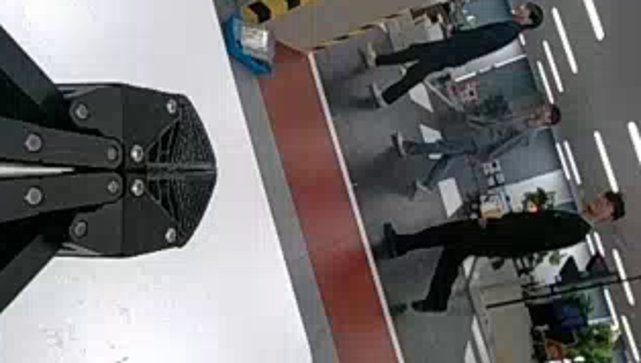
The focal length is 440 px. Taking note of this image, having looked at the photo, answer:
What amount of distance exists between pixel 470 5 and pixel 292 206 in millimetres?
9672

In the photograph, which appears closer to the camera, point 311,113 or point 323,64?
point 311,113

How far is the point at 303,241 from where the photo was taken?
7.790 ft

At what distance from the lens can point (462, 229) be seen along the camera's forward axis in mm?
3626

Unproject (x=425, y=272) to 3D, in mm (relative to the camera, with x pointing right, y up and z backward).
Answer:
(1082, -928, -4479)

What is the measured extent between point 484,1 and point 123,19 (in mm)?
11215

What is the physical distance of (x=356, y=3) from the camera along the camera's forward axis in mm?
2575

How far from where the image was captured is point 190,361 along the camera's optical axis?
423 millimetres

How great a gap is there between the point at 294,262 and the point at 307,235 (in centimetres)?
23.4

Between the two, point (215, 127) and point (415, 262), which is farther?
point (415, 262)

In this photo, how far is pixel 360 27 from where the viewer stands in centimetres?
295.2

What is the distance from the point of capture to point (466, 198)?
9.034 meters

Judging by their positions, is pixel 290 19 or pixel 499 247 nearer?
pixel 290 19

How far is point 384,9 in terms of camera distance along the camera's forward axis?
9.041 ft

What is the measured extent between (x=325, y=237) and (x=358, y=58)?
8.312ft

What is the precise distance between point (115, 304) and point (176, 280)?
6.8 cm

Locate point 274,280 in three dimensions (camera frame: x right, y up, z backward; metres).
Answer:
(-0.056, -0.125, -0.576)

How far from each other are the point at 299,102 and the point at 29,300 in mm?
2589

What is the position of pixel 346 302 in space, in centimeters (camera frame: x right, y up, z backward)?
(15.6, -71.1, -261.8)

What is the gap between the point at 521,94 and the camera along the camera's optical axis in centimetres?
1265.5

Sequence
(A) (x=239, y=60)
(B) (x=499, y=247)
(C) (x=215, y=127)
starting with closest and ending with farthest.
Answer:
1. (C) (x=215, y=127)
2. (A) (x=239, y=60)
3. (B) (x=499, y=247)

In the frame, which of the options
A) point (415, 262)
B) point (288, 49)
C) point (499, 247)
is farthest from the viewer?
point (415, 262)

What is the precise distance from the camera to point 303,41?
2.950 m
